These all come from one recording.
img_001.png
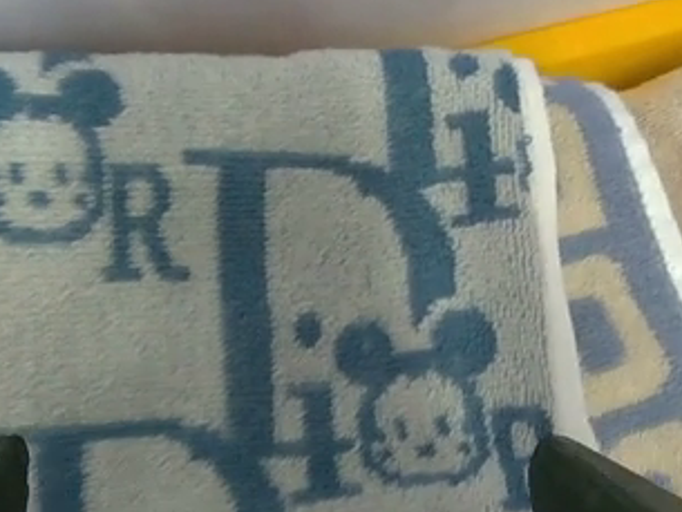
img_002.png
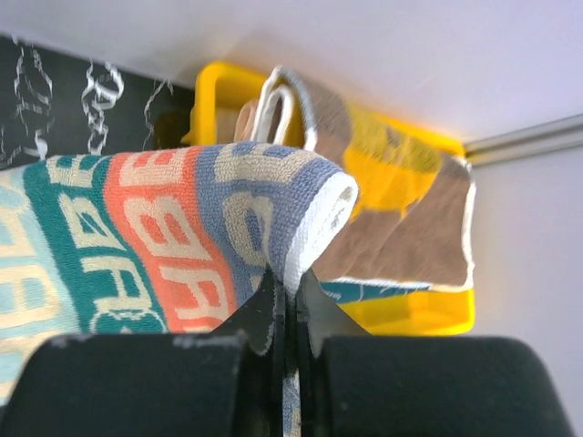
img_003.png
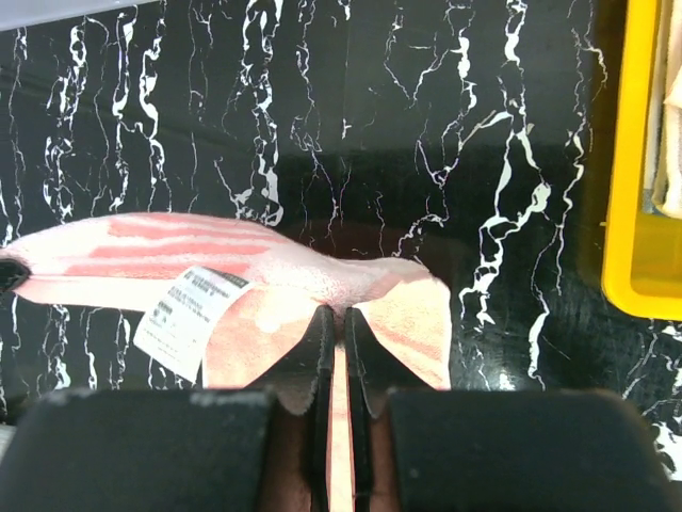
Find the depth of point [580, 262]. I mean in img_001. 20.5 centimetres
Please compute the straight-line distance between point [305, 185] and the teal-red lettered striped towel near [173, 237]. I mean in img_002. 8.2 centimetres
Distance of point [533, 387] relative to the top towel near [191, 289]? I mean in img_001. 7.7 centimetres
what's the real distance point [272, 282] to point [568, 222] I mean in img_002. 43.3 centimetres
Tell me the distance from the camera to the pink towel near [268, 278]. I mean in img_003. 17.3 centimetres
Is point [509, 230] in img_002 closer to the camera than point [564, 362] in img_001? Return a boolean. false
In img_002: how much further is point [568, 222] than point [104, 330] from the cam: 19.2 centimetres
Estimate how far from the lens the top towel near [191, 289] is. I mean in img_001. 18.6 centimetres
